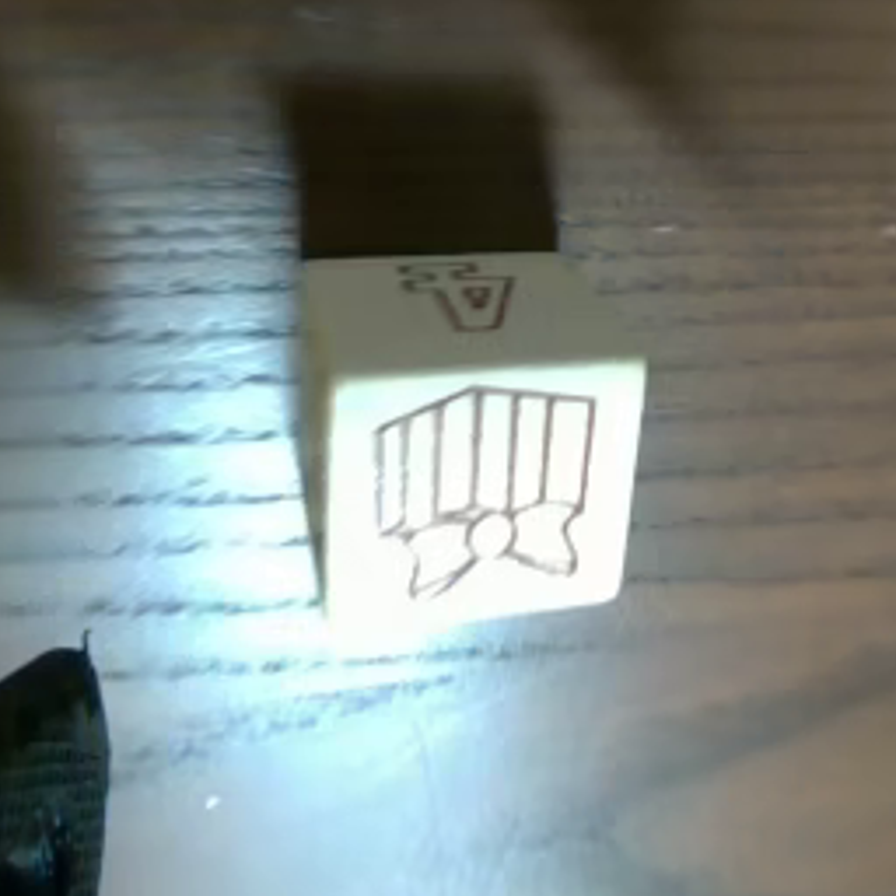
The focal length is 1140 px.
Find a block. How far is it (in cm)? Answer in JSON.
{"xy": [470, 351], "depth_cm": 10.5}
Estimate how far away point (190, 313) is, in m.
0.125
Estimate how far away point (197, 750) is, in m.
0.148
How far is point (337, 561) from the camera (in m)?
0.108
